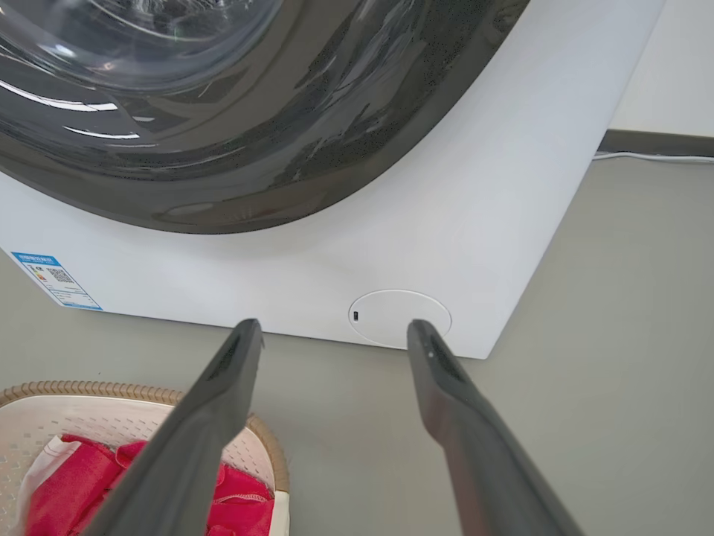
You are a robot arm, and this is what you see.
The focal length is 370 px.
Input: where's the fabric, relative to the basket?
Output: in the basket
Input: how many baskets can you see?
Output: There is one basket.
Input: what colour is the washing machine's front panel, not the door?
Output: The front panel is white.
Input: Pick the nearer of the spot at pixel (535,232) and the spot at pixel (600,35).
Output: the spot at pixel (600,35)
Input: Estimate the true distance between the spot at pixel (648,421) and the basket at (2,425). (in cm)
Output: 61.8 centimeters
